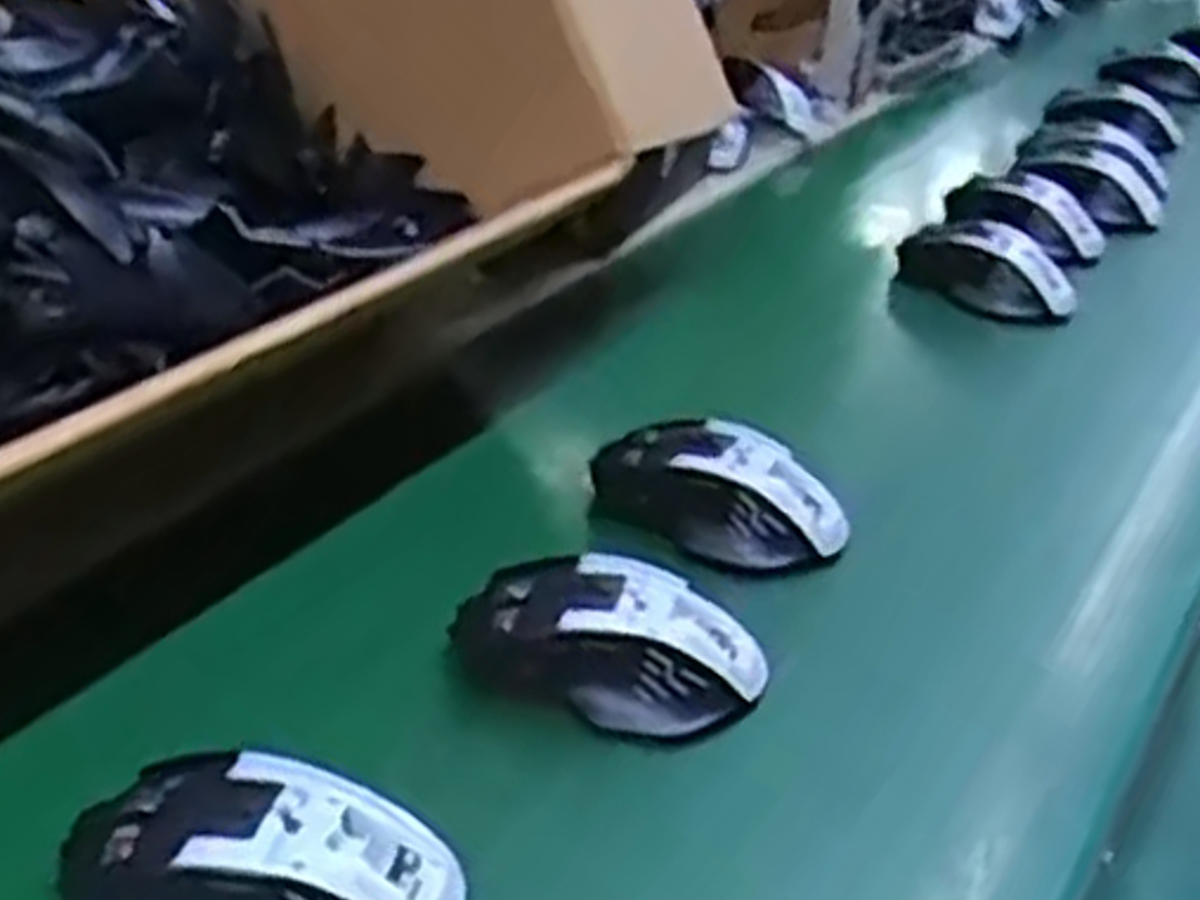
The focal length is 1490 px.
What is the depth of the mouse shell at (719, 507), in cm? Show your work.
Opposite edges: (605, 444), (845, 550)
Actual size ≈ 11.7 cm
Size in the image = √((845 - 605)² + (550 - 444)²) = 262 px
Depth = focal length × actual size / size in the image = 1490 × 11.7 / 262 = 66.5 cm
